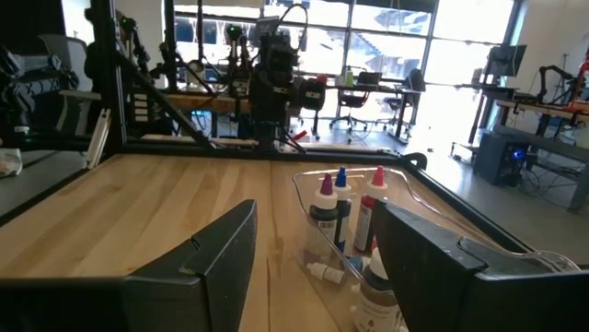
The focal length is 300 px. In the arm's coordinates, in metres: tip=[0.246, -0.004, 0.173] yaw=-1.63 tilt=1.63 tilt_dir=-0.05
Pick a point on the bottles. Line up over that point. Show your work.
Bottles: at (342, 217)
Going straight down, the gripper lands: below the image
Error right in the image ≈ 0.054 m
Error up in the image ≈ 0.239 m
Image right, in the arm's axes = (cos(yaw), sin(yaw)) = (cos(-1.63), sin(-1.63)) = (-0.059, -0.998)
Image up, in the arm's axes = (-sin(yaw), cos(yaw)) = (0.998, -0.059)
Move = error right · image right + error up · image up = 0.054 · (-0.059, -0.998) + 0.239 · (0.998, -0.059) = (0.235, -0.068) m
Goal = tip + move = (0.246, -0.004) + (0.235, -0.068) = (0.481, -0.072) m
Length of the move = √(0.235² + (-0.068)²) = 0.245 m
Lined up before moving (within 0.02 m)? 0.245 ≥ 0.02, so no
